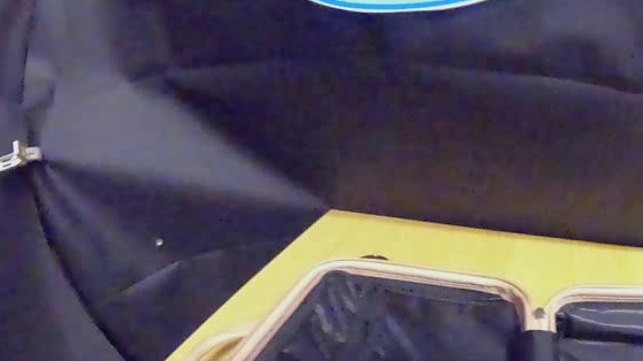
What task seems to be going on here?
It isn't clear, as the photo only shows a close view of dark material, a yellow area and metal frames, with no action visible.
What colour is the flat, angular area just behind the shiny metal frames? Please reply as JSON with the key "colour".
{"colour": "yellow"}
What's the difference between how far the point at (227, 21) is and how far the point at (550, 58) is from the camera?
13.3 centimetres
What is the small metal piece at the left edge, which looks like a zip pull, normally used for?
A zip pull is normally used to open and close a zip.
